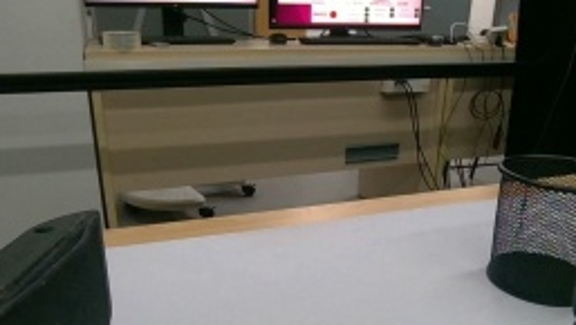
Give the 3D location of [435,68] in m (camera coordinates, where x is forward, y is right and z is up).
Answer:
(1.361, 0.408, 0.258)

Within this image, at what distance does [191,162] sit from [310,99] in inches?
17.05

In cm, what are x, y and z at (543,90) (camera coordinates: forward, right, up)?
(148.8, 77.6, 21.7)

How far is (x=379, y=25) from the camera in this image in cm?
194.6

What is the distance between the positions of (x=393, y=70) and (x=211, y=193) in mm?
1313

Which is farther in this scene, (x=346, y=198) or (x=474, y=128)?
(x=346, y=198)

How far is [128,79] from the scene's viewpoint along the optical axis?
1.11 meters

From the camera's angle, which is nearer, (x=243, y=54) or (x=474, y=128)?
(x=243, y=54)

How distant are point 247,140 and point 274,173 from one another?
15.4 centimetres

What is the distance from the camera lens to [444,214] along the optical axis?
0.55m

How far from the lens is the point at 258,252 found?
0.45 m

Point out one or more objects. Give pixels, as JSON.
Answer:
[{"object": "mesh cup", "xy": [554, 227]}]

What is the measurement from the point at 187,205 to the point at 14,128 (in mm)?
868

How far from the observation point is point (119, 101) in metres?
1.43

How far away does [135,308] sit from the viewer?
0.36 m

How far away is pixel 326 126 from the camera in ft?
5.41

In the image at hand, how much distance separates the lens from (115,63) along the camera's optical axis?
1338 mm

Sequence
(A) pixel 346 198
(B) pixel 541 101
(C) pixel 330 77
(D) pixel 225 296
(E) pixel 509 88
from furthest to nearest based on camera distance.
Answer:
(A) pixel 346 198 → (E) pixel 509 88 → (B) pixel 541 101 → (C) pixel 330 77 → (D) pixel 225 296
